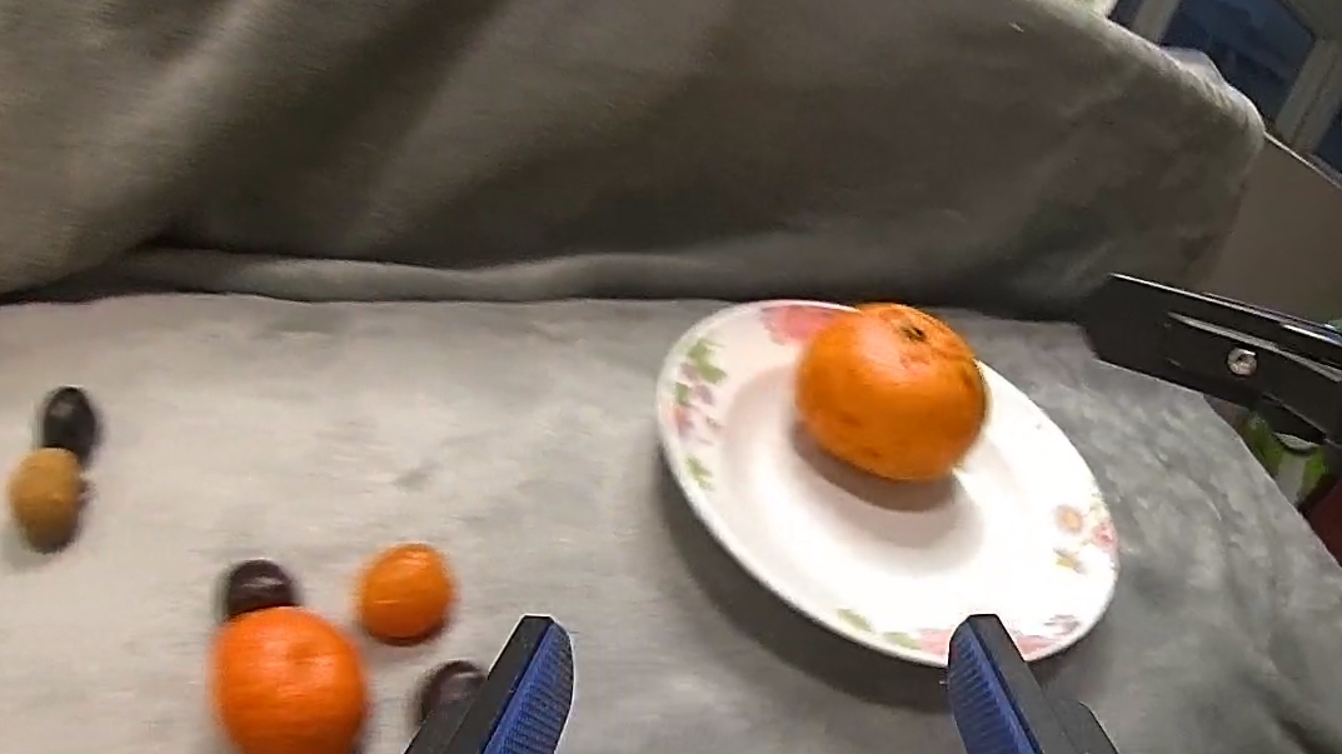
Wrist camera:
Is the large orange seen at x=893, y=393 wider than a width of 1 inch? Answer: Yes.
Please state whether the floral plate seen at x=1012, y=539 is down or up from the large orange seen at x=893, y=393 in the image frame. Answer: Down.
